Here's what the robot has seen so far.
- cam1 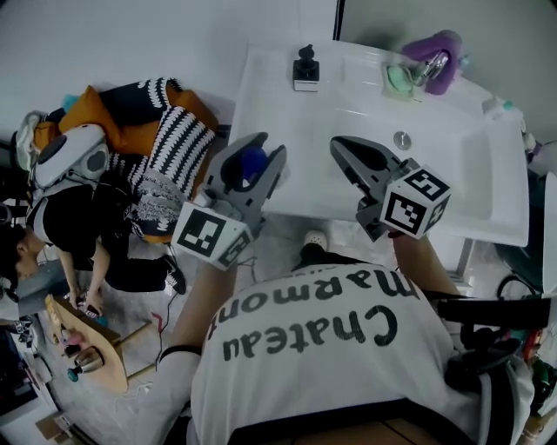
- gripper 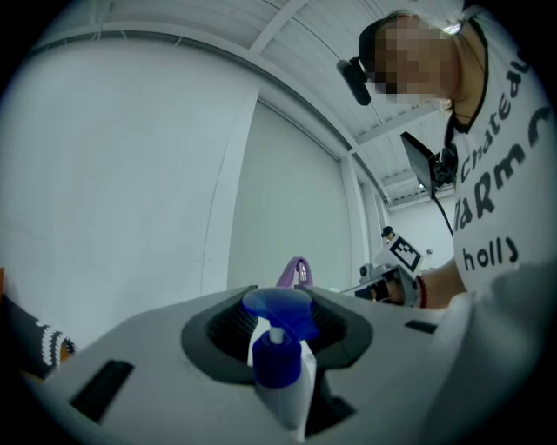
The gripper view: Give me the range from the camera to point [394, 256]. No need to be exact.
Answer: It's about 0.16 m away.
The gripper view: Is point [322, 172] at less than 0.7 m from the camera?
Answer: no
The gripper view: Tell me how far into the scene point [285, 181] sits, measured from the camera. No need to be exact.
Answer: Depth: 1.03 m.
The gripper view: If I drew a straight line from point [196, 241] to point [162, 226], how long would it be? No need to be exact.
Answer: My estimate is 0.13 m.
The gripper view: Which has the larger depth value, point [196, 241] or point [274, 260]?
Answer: Point [274, 260] is further away.
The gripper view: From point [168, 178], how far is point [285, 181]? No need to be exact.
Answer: roughly 0.81 m
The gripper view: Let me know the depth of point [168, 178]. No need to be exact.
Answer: Looks like 0.39 m.
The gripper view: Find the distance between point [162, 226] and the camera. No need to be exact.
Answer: 0.36 m.
